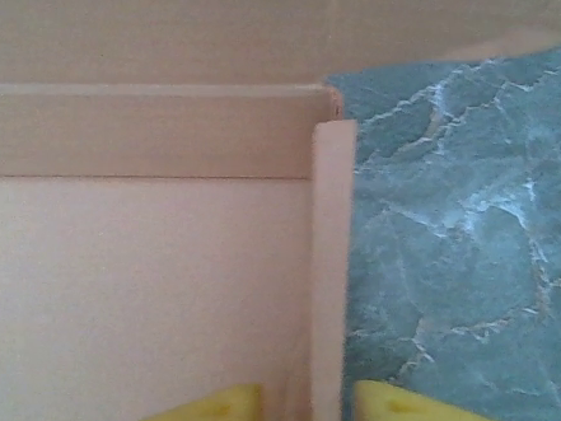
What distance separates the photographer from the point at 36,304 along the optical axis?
4.62 inches

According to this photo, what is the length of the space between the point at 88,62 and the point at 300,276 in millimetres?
75

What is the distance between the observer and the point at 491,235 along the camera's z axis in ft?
0.379

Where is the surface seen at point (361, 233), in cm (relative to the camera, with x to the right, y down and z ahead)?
(1.9, 0.5, 11.7)

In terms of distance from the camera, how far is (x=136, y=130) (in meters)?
0.122

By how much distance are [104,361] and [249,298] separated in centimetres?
3.6

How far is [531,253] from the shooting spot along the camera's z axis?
4.51 inches

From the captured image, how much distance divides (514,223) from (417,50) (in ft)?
0.161

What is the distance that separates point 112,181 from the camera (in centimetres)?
12.1

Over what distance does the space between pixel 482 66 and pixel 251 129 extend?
6.0cm

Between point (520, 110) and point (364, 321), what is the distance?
65 mm

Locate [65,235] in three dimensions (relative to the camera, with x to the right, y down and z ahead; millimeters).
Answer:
(-51, 6, 120)

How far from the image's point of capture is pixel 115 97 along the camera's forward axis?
0.124 metres

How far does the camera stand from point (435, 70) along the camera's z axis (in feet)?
0.402

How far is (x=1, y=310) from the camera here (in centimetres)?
11.7

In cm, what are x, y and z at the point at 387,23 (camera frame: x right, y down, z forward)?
(2.7, -4.7, 12.5)

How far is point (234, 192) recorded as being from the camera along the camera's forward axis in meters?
0.120
